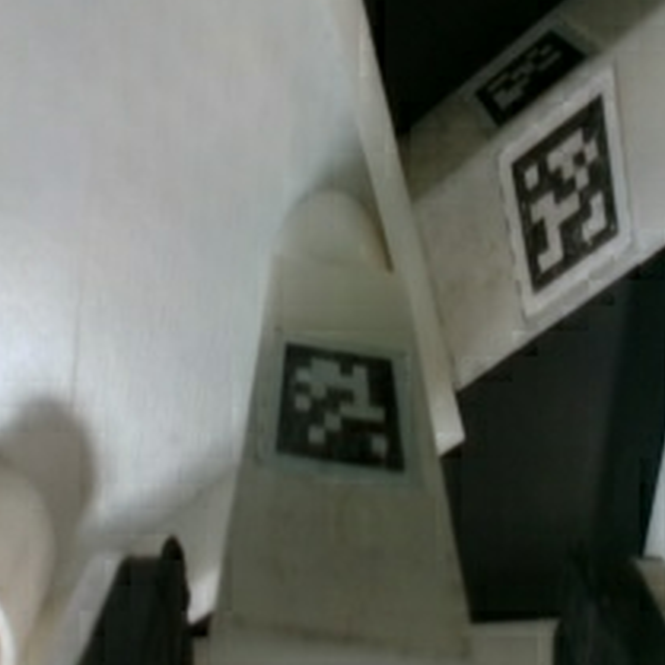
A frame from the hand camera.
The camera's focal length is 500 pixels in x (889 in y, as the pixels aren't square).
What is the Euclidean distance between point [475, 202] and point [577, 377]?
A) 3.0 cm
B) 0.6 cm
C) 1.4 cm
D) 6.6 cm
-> D) 6.6 cm
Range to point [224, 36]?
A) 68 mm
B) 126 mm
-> B) 126 mm
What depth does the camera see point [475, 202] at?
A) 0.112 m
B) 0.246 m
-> A) 0.112 m
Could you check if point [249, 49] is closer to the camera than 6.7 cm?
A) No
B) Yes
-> A) No
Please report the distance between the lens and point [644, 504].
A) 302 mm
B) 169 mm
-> B) 169 mm
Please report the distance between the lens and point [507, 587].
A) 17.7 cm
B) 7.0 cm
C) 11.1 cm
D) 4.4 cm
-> A) 17.7 cm
